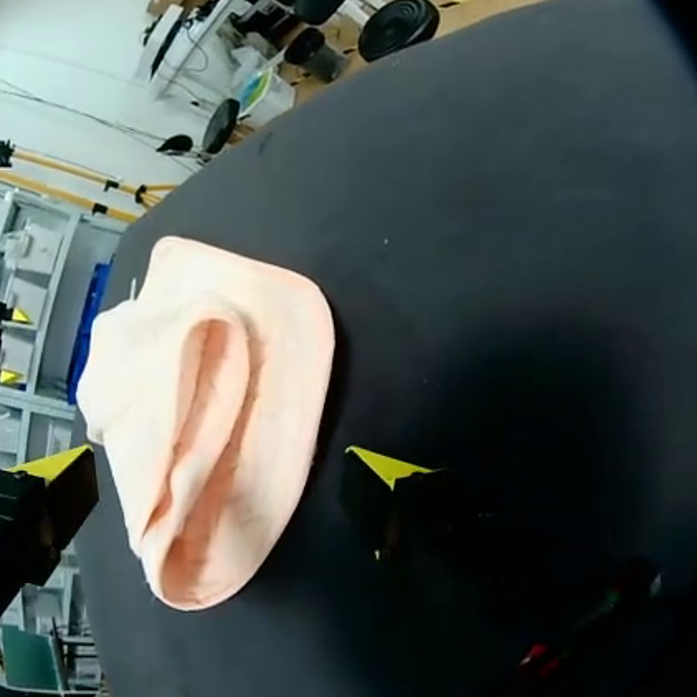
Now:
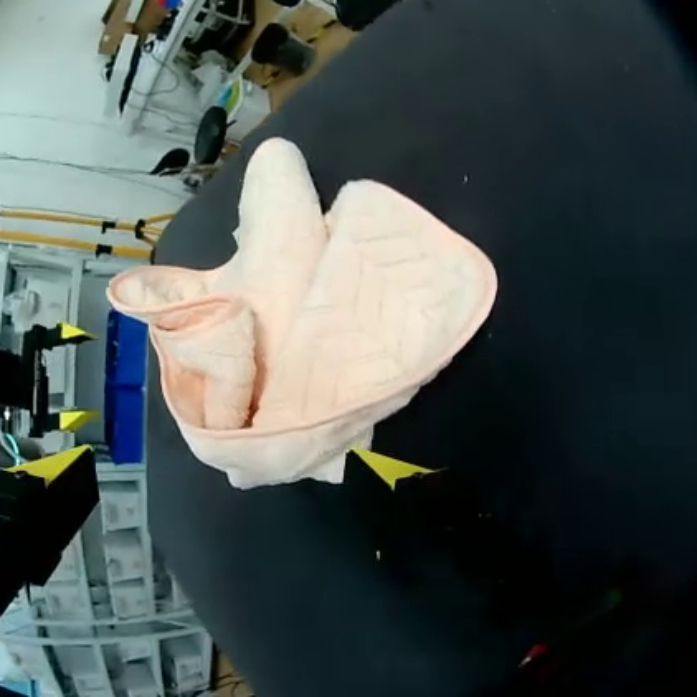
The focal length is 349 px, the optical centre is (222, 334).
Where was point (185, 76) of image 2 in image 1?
[225, 54]
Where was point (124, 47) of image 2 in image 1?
[167, 17]
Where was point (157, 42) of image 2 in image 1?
[196, 21]
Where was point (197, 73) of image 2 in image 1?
[237, 53]
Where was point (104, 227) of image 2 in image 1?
[108, 185]
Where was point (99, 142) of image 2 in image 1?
[125, 101]
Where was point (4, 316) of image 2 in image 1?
out of view
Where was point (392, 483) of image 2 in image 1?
on the gripper
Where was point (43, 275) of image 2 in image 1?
[42, 219]
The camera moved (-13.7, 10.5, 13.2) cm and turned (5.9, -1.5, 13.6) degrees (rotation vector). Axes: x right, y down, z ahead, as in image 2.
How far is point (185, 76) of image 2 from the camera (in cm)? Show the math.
Match in image 1: (225, 54)
Lens distortion: too large to triangulate
Depth by eye ≈ 243.5 cm
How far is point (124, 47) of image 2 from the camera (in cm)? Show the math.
Match in image 1: (167, 17)
Lens distortion: too large to triangulate
Depth by eye ≈ 159.5 cm
